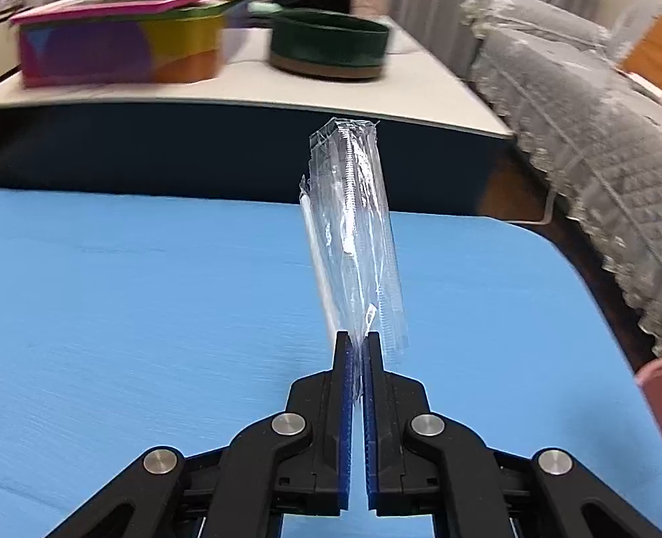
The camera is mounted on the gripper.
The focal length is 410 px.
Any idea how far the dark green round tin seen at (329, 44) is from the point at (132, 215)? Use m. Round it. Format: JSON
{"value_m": 0.26}
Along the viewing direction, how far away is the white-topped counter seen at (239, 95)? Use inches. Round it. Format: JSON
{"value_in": 13}
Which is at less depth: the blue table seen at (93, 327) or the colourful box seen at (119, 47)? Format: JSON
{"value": "blue table"}
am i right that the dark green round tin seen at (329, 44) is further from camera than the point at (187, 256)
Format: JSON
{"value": true}
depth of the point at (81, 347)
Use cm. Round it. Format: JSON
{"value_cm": 24}
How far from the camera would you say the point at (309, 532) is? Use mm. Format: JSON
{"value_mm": 183}
